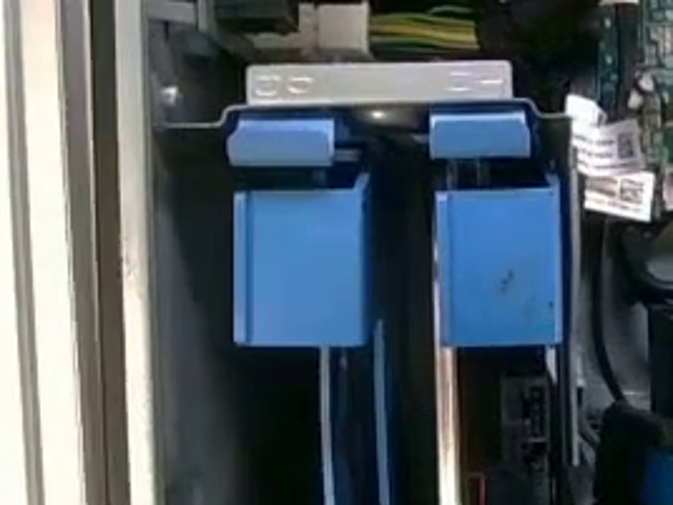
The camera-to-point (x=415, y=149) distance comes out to 7.2 in.
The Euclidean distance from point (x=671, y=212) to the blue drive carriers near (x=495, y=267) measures 5.9 in.
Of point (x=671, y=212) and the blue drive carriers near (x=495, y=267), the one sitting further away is point (x=671, y=212).
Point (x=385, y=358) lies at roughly 8.0 in from the camera.
